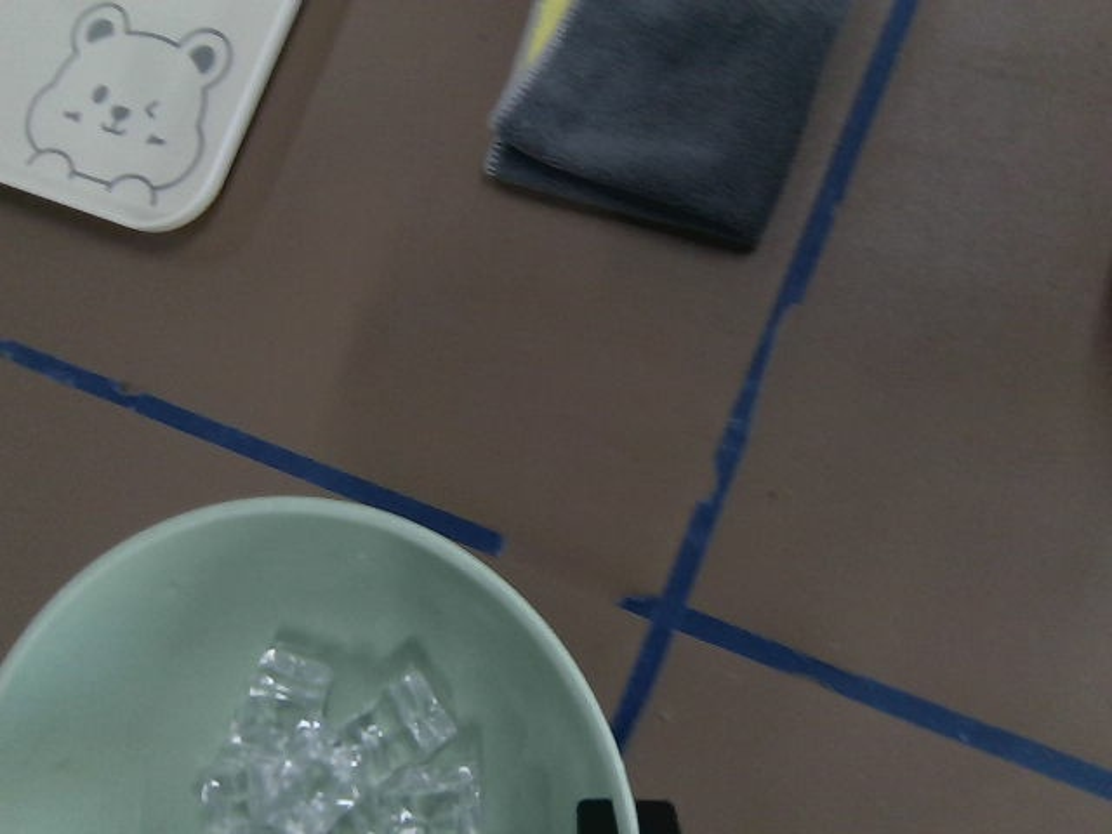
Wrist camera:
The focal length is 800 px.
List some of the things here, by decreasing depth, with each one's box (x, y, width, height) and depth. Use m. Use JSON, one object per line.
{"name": "white bear tray", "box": [0, 0, 301, 231], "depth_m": 0.388}
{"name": "dark gray cloth", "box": [486, 0, 364, 248], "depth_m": 0.322}
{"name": "clear plastic cube", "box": [341, 669, 116, 118], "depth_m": 0.203}
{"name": "clear plastic cube", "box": [233, 645, 101, 102], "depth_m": 0.203}
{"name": "clear plastic cube", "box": [377, 764, 104, 70], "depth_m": 0.203}

